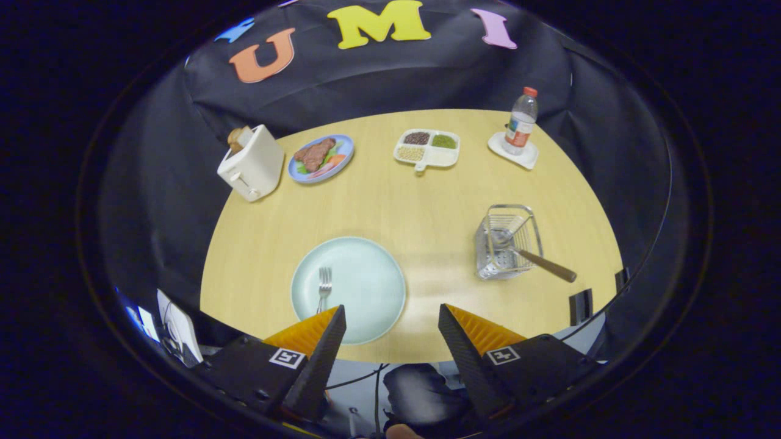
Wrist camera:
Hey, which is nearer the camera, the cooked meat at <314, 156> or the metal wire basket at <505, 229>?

The metal wire basket, it seems.

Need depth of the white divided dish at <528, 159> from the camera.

15.9 inches.

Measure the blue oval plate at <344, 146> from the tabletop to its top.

It stands 1.2 inches high.

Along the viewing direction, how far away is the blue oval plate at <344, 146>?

Roughly 20.3 inches from the viewpoint.

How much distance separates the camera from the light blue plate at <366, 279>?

Close to 12.3 inches.

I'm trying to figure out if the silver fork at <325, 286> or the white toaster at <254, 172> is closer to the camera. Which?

It looks like the silver fork is nearer.

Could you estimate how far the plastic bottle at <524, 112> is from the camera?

11.8 inches.

